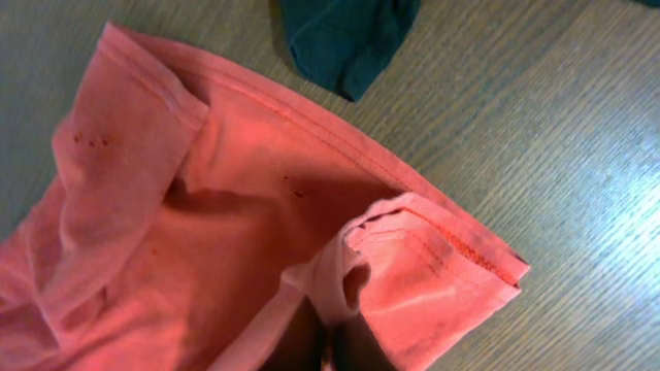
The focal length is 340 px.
depth of the hem at <294, 111> (centimetres): 17.3
depth of the point at <263, 119> (centimetres): 17.6
depth of the point at <620, 25> (centimetres): 13.9
depth of the point at <71, 183> (centimetres): 18.0
depth of the point at <594, 233> (centimetres): 14.9
